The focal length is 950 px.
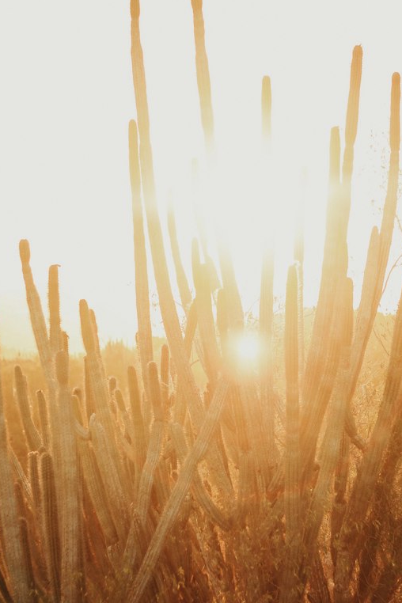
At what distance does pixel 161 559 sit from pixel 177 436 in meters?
0.66

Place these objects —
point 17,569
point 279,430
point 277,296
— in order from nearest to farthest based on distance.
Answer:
point 17,569
point 279,430
point 277,296

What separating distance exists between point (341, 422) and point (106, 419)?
1.30 meters

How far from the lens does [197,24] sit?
16.3 ft

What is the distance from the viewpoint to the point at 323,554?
5287 mm

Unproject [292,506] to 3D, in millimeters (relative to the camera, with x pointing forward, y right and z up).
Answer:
(4713, 453, -1010)

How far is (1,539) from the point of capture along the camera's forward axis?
5.13 m

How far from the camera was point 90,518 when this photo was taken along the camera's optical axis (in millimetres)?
5328

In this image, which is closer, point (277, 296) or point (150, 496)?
point (150, 496)

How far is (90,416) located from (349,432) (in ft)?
4.77

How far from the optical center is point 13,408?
59.7 feet

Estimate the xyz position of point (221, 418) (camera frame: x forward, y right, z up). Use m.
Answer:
(5.26, 0.12, -0.64)

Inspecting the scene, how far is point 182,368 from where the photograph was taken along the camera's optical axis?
5091mm

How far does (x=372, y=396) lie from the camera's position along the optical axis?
8651 mm

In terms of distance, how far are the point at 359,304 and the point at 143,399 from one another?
1317 mm

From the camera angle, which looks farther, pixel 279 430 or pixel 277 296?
pixel 277 296

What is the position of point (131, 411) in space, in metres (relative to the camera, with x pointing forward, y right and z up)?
(5.41, -0.39, -0.62)

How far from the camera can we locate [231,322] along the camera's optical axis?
16.2ft

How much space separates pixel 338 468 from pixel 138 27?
2.65 m

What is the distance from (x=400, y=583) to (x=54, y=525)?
1.95 metres

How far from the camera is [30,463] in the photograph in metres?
5.27

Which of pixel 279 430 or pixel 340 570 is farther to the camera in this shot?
pixel 279 430

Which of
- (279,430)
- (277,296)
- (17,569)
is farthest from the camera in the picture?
(277,296)
